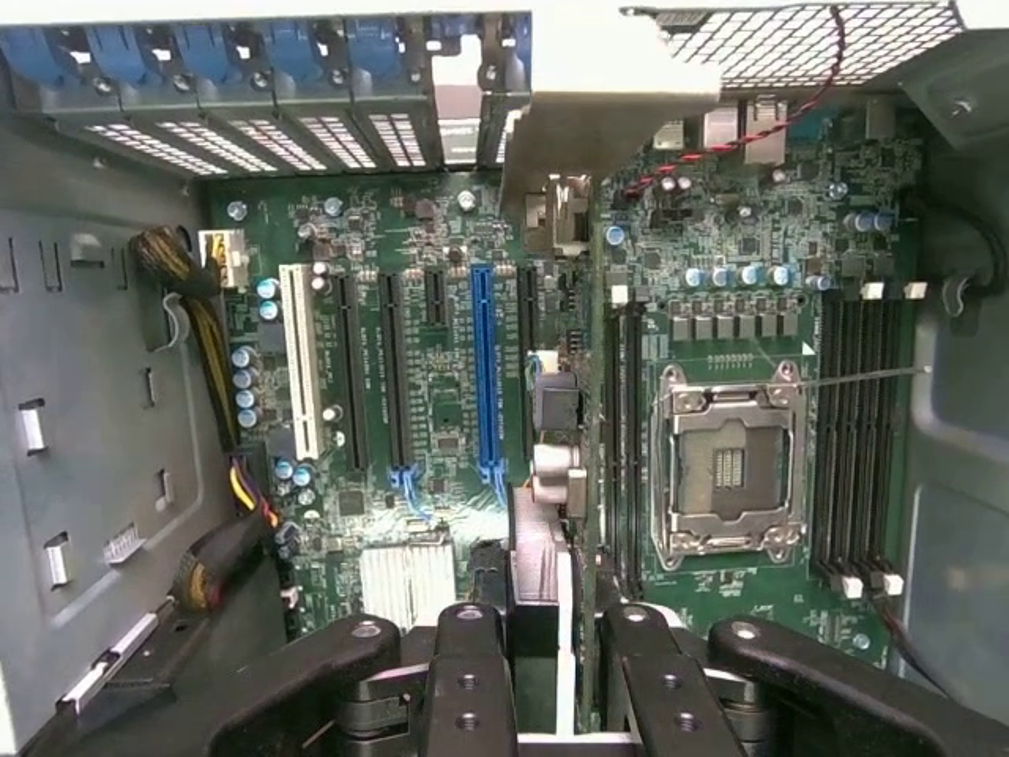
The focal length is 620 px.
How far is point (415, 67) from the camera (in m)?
0.164
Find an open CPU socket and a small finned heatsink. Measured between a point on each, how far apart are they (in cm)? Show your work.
Open CPU socket: pixel (726, 466), depth ≈ 30.0 cm
Small finned heatsink: pixel (407, 576), depth ≈ 29.7 cm
Gap in the image plane ≈ 16.2 cm
Depth gap = 30.0 − 29.7 = 0.3 cm
Straight-line distance = √(gap in the image plane² + depth gap²) = √(16.2² + 0.3²) = 16.2 cm
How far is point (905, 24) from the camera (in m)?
0.179
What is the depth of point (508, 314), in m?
0.282
